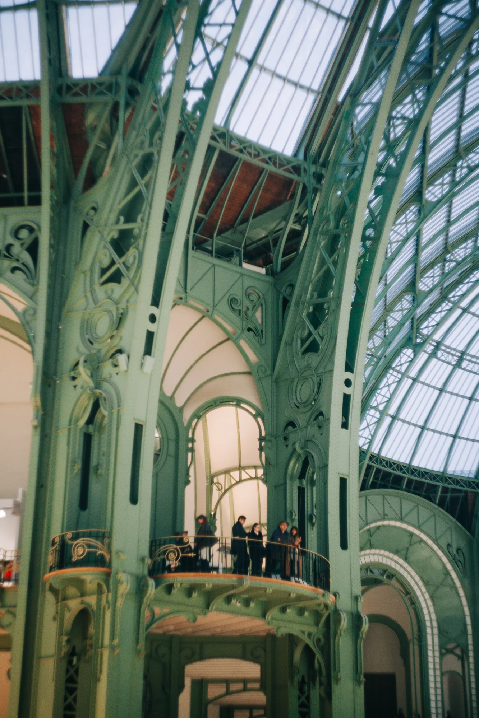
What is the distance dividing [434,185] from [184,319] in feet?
35.7

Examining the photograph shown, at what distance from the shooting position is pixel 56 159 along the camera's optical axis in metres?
23.6

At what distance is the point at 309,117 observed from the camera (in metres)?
26.3

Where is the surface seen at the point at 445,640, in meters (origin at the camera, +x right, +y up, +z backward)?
(10.02, -13.69, -39.88)

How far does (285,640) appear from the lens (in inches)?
954

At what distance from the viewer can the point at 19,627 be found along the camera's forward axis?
799 inches

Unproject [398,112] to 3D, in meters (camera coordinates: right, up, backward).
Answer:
(4.77, 7.41, -24.67)

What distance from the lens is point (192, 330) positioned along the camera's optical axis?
88.8 feet

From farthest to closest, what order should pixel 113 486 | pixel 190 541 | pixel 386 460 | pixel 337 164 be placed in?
pixel 386 460 → pixel 190 541 → pixel 337 164 → pixel 113 486

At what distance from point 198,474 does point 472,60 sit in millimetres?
17801

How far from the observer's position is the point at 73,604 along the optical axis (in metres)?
19.9

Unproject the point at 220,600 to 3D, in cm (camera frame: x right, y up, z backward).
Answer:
(-49, -617, -2100)

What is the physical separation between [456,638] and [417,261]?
18891mm

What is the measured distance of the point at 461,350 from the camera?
41656 mm

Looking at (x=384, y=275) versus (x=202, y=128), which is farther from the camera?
(x=384, y=275)

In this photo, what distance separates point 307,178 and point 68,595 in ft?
48.2

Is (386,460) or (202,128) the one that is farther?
(386,460)

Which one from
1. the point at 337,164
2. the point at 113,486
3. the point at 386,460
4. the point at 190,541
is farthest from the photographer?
the point at 386,460

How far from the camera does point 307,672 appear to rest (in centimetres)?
2336

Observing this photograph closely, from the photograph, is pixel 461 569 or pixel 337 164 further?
pixel 461 569

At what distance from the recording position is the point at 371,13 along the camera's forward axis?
23953 mm

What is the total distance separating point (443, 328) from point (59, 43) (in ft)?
80.4

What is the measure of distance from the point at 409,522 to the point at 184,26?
91.6 ft
